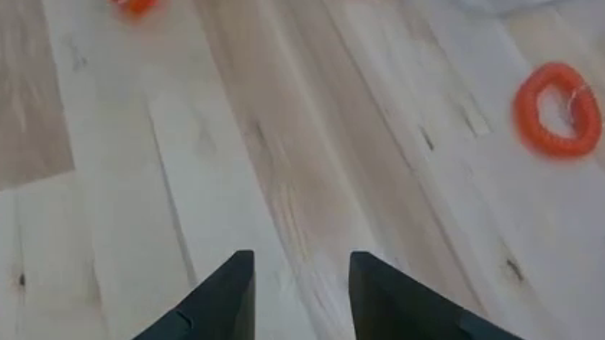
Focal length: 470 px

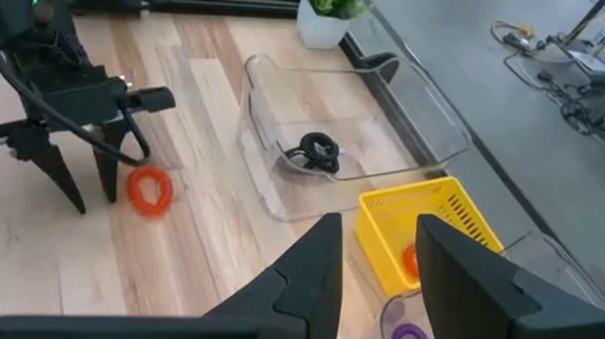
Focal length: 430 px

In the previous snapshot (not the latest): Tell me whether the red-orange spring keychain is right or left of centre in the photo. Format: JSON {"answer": "right"}
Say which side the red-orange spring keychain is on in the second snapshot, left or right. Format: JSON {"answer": "left"}
